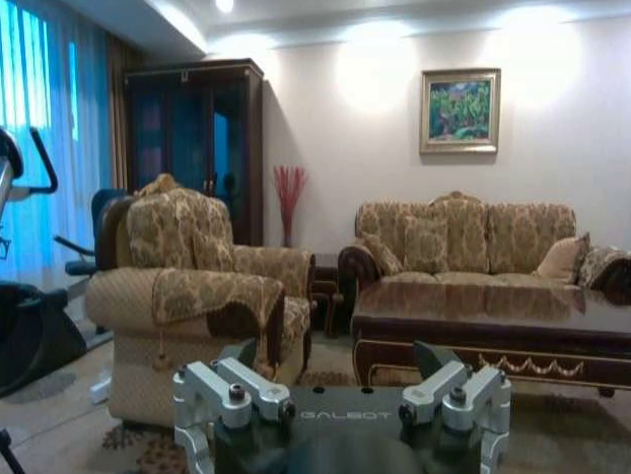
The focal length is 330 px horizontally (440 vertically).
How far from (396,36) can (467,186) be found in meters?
1.40

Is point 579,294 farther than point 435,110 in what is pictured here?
No

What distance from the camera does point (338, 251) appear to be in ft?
11.91

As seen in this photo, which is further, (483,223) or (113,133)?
(113,133)

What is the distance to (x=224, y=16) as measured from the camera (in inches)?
142.72

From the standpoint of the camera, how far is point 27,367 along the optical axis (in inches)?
83.63

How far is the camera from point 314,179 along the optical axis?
144.23 inches

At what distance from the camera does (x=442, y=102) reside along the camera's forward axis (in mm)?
3366

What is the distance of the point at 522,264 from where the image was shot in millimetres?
2954

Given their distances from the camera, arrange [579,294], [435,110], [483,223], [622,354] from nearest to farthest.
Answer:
[622,354] < [579,294] < [483,223] < [435,110]

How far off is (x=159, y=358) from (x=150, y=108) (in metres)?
2.83

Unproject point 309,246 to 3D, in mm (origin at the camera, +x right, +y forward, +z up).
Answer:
(-61, 3677, -71)

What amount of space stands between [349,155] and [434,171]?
0.91 metres

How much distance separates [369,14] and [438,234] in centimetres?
189.8

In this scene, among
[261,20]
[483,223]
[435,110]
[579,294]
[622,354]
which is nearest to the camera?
[622,354]

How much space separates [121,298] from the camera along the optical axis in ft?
5.10

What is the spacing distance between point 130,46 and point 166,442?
3.48 metres

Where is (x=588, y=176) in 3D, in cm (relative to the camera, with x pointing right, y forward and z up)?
(267.6, 314.0, 44.7)

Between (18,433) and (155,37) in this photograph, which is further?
(155,37)

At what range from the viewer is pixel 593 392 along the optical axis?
81.66 inches

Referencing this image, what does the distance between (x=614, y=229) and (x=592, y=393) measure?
1741 millimetres

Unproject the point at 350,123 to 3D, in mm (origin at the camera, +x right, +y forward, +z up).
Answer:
(383, 3565, 935)

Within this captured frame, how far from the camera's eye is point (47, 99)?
119.99 inches
